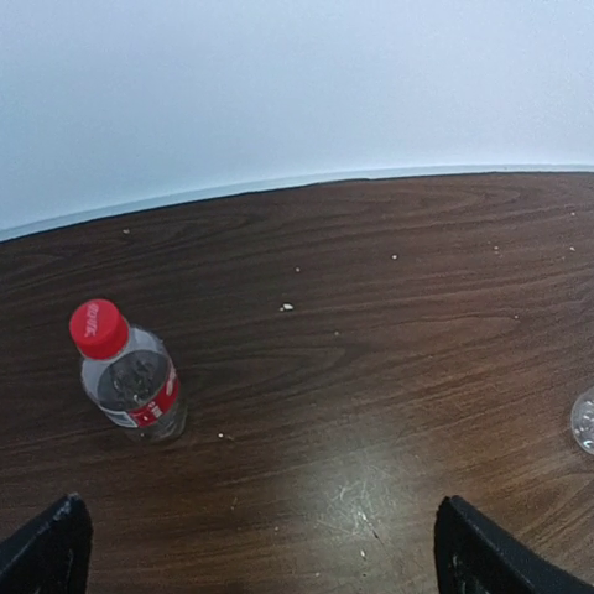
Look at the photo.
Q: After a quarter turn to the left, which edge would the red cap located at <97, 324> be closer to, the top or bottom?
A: bottom
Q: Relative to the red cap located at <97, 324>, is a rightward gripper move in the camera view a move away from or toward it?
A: away from
